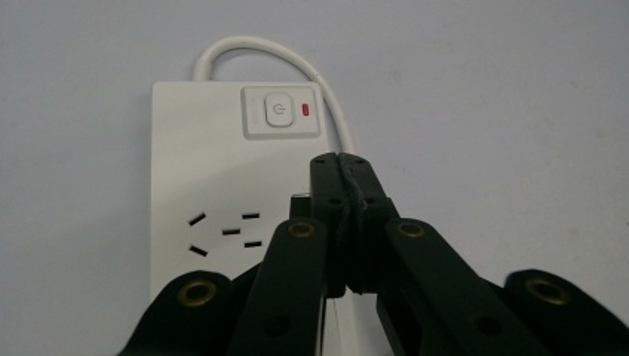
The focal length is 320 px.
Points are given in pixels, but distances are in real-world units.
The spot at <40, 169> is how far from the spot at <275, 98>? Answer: 12.0 centimetres
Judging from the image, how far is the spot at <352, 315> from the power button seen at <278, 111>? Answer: 10.3 centimetres
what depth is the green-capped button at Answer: not in view
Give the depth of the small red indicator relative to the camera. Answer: 16.7 centimetres
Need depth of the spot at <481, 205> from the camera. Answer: 20.2 centimetres
